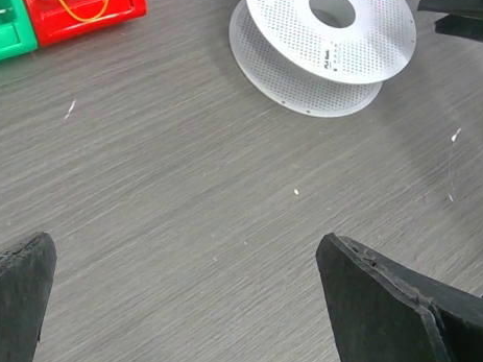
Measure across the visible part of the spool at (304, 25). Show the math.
True size ~ 18.9 cm
Edges: (240, 2), (407, 62)
Apparent size = sqrt((407 - 240)**2 + (62 - 2)**2) = 177 px
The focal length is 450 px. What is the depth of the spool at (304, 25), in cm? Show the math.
Depth = focal length * true size / apparent size = 450 * 18.9 / 177 = 48.1 cm
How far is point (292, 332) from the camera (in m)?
0.404
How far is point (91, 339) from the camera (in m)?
0.367
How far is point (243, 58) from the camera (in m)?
0.518
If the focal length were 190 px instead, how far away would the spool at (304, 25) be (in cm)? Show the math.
Depth = focal length * true size / apparent size = 190 * 18.9 / 177 = 20.3 cm
